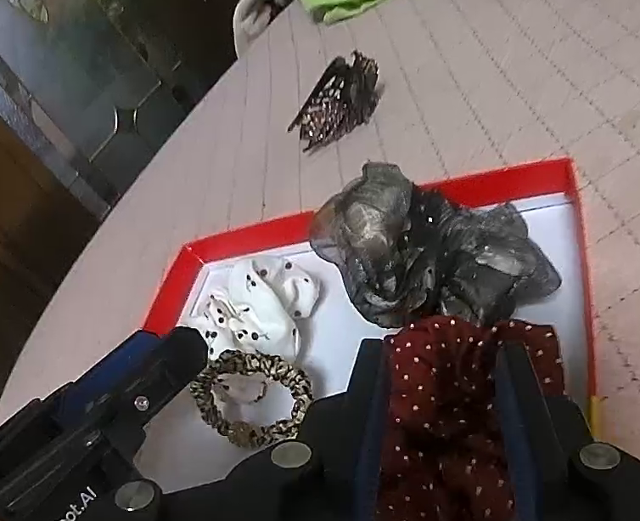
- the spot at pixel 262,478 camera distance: 8 cm
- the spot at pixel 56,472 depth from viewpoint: 12 cm
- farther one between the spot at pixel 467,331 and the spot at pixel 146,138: the spot at pixel 146,138
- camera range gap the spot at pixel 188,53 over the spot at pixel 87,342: 57 cm
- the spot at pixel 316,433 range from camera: 9 cm
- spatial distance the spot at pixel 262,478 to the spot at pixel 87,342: 41 cm
